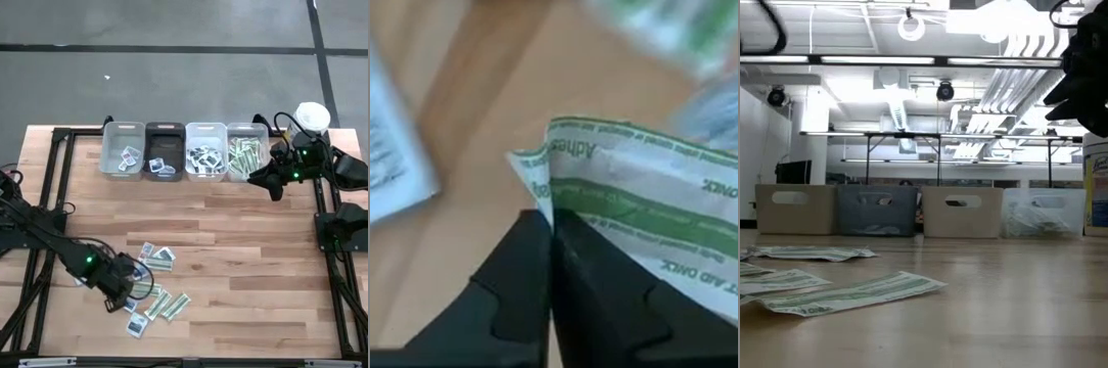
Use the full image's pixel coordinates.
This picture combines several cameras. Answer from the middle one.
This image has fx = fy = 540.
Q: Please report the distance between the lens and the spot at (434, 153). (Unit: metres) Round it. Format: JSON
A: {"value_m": 0.12}
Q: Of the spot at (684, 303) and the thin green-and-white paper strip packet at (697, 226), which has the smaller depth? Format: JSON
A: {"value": "spot at (684, 303)"}
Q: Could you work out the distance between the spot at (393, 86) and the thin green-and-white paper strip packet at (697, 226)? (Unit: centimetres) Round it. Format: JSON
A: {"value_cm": 7}
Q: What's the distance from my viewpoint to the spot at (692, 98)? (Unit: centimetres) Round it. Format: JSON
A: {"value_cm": 13}
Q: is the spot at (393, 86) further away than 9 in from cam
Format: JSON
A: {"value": false}
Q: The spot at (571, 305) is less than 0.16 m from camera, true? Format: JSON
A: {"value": true}
